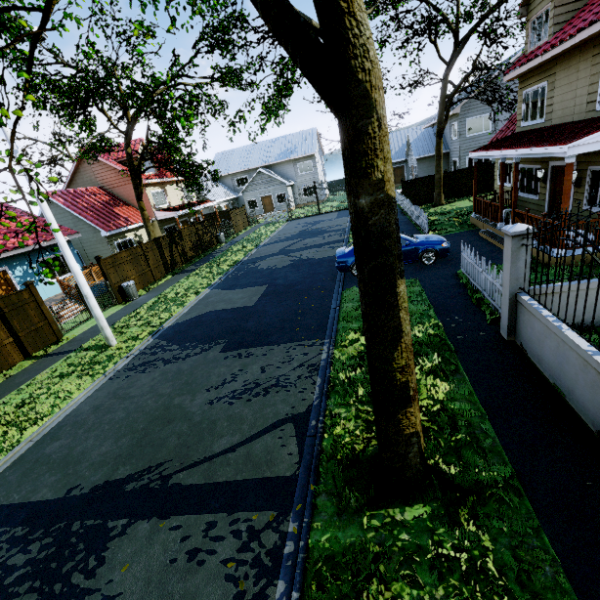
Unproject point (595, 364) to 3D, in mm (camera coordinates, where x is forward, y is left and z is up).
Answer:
(4335, -4094, -900)

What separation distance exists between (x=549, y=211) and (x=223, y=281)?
1523 centimetres

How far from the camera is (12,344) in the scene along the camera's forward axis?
451 inches

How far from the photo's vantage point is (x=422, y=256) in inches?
484

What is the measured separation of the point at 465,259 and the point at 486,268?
1813 millimetres

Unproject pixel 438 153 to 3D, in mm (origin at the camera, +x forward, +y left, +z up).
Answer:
(21770, -9549, 10094)

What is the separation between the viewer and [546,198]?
12963 mm

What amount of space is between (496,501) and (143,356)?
1008 centimetres

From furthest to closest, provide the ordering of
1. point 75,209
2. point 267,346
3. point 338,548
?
1. point 75,209
2. point 267,346
3. point 338,548

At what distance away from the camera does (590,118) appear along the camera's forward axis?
998 cm

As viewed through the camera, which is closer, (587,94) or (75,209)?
(587,94)

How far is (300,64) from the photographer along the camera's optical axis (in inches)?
118

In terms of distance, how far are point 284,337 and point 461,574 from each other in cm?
677

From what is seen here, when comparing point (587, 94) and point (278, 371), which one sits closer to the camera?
point (278, 371)

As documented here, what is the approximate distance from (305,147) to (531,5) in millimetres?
31048

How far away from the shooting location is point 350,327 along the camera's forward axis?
9222 millimetres

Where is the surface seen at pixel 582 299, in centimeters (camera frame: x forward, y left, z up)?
(647, -583, 1)

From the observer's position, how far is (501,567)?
3366 mm

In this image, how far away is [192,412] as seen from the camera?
23.1 feet

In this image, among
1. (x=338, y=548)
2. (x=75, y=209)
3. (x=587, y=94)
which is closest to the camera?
(x=338, y=548)

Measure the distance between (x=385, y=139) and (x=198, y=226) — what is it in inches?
961

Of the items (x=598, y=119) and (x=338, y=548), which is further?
(x=598, y=119)

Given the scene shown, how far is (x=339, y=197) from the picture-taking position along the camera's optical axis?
4474cm
